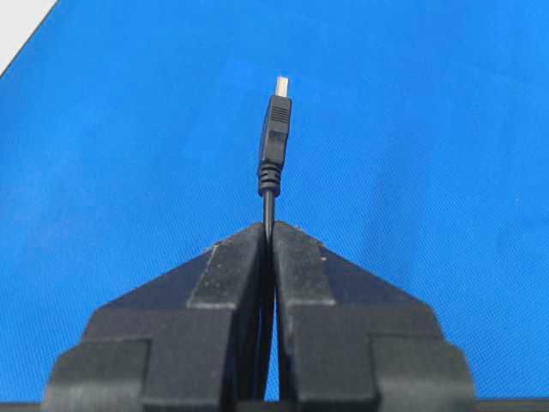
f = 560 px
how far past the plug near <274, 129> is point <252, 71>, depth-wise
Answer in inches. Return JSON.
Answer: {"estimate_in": 5.4}
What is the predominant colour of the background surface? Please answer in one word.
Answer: Blue
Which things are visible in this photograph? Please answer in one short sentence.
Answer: A cable with a metal-tipped connector, a pair of gripper fingers and a cloth are visible.
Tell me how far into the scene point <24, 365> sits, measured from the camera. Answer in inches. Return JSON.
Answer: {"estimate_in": 8.5}
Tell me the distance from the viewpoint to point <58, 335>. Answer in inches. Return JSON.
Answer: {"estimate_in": 8.7}
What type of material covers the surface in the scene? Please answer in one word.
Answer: Fabric
